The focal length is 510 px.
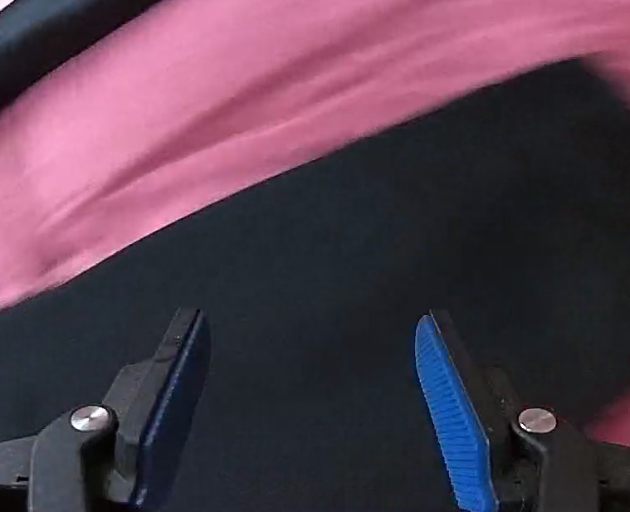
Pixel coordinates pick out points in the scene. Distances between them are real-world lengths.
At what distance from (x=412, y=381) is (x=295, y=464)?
5.0 centimetres

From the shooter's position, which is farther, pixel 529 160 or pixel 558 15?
pixel 558 15

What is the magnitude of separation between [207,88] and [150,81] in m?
0.04

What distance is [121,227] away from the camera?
235mm

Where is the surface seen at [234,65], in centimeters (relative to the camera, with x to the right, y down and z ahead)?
(-4.4, -10.3, 26.3)

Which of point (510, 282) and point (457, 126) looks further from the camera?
point (457, 126)

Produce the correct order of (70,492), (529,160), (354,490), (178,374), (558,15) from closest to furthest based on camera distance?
(70,492), (178,374), (354,490), (529,160), (558,15)

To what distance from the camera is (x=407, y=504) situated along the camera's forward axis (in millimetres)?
157

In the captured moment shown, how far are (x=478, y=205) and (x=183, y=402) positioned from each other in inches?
5.66

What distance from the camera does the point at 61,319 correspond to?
22.0cm

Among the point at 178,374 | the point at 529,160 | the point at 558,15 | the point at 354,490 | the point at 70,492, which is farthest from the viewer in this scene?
the point at 558,15

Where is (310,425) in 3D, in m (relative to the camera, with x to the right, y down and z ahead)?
(-0.002, 0.060, 0.176)

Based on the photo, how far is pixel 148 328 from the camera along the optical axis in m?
0.21

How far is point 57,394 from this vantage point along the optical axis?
0.20m

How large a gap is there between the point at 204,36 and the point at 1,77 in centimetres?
15.8

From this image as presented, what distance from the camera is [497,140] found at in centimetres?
20.6

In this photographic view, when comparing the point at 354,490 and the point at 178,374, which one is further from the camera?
the point at 354,490

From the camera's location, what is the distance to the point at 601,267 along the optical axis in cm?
17.2

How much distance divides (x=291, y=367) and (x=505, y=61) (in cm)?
17.2

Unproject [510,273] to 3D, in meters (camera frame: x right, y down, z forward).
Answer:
(0.072, 0.008, 0.181)

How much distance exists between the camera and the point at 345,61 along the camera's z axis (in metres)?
0.25

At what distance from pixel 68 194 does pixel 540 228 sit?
9.09 inches

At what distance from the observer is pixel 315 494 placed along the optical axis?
165mm
